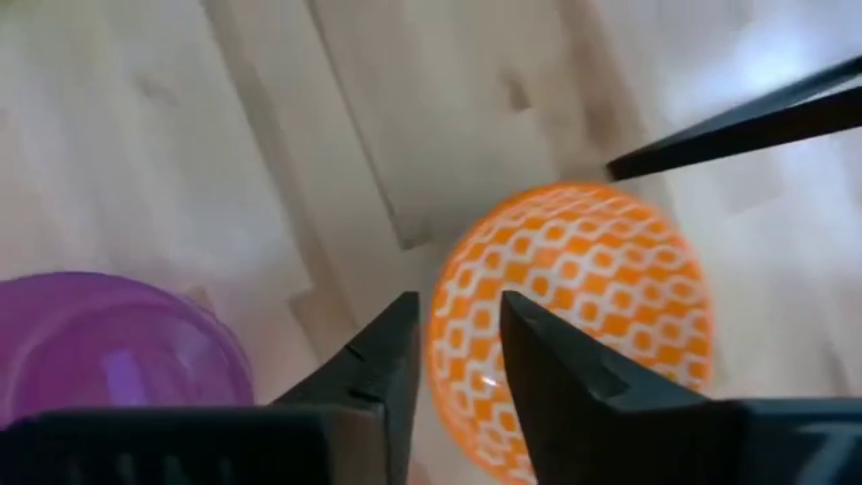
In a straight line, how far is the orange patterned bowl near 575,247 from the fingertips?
86 millimetres

